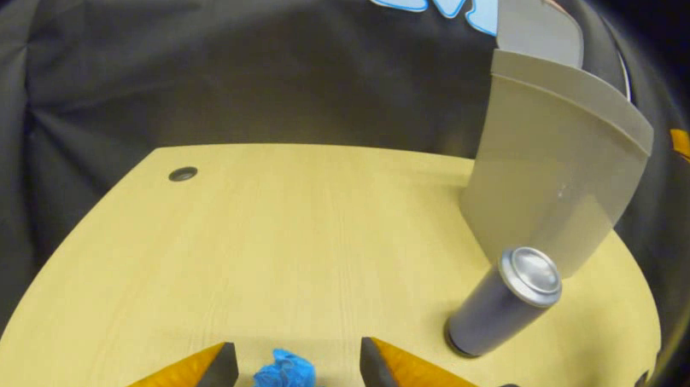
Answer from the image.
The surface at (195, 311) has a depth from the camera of 20.3 cm.
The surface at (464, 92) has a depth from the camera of 53.0 cm.
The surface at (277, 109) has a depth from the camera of 54.0 cm.
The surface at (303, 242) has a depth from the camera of 31.5 cm.
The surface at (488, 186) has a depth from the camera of 36.9 cm.
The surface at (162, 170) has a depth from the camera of 43.6 cm.
